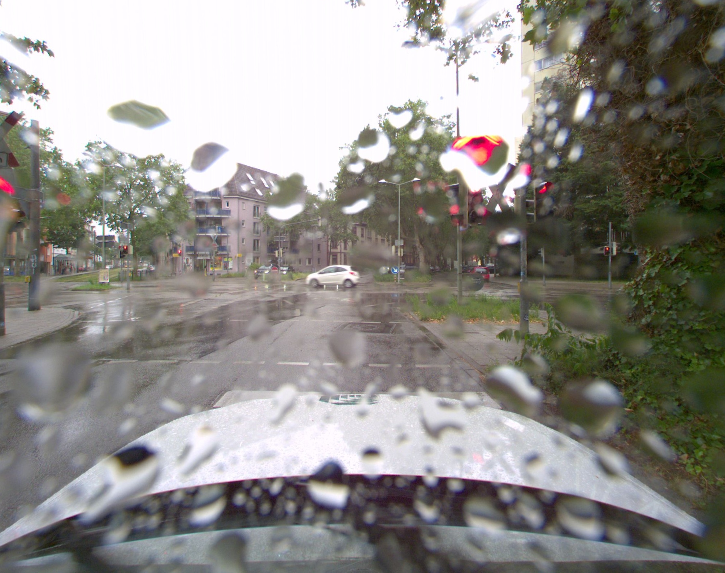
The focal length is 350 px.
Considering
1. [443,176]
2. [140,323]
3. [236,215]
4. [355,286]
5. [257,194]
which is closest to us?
[443,176]

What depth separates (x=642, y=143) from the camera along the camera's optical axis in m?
3.19

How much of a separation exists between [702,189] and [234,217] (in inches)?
1998

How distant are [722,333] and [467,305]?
5525mm

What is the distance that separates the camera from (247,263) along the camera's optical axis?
2121 inches

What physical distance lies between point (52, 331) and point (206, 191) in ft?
157

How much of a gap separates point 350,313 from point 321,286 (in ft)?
41.9

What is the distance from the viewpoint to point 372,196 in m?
33.7

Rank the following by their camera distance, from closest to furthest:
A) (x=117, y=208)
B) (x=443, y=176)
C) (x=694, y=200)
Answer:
(x=443, y=176), (x=694, y=200), (x=117, y=208)

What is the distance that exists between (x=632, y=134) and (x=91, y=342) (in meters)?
8.79

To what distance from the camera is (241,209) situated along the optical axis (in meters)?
52.4

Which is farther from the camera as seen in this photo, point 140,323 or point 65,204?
point 65,204

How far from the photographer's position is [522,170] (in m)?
6.99

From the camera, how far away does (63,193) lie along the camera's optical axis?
34.8 m

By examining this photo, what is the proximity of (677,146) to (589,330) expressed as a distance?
2.36 m

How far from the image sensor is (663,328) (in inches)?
128

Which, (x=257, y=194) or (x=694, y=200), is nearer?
(x=694, y=200)

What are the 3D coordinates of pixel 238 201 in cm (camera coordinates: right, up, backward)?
(-1922, 1285, -5188)

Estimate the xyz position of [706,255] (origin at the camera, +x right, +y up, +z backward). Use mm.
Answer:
(33048, 3040, -35722)

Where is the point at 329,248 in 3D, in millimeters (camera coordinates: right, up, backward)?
(-7253, 7882, -72965)

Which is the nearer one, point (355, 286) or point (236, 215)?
point (355, 286)

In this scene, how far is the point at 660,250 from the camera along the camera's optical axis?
38.0 metres

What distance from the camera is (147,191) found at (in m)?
38.3
